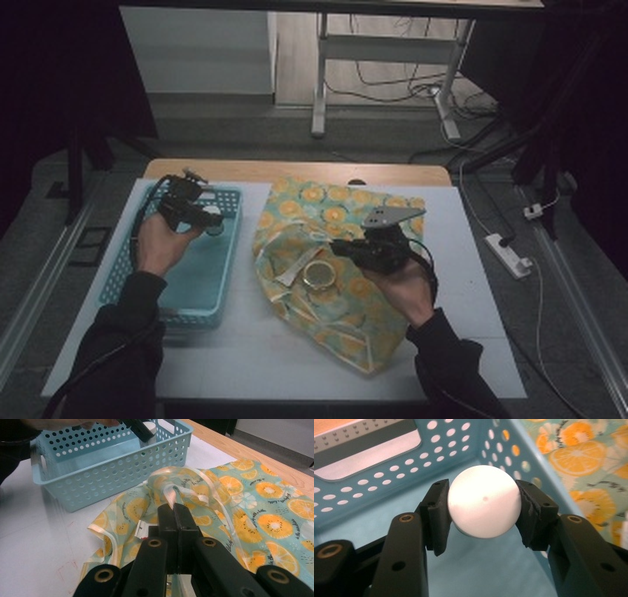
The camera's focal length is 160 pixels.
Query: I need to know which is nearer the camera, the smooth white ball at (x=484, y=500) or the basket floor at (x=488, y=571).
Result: The smooth white ball, I think.
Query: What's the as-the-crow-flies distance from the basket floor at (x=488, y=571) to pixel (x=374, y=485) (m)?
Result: approx 0.143 meters
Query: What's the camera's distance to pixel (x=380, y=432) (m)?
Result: The camera is 0.112 meters from pixel (x=380, y=432).
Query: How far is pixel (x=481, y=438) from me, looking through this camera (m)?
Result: Maybe 0.163 meters.
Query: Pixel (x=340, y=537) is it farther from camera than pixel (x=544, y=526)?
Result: yes
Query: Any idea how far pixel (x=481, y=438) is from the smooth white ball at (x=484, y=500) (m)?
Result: roughly 0.110 meters
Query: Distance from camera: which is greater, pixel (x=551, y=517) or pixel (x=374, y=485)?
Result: The farther one is pixel (x=374, y=485).
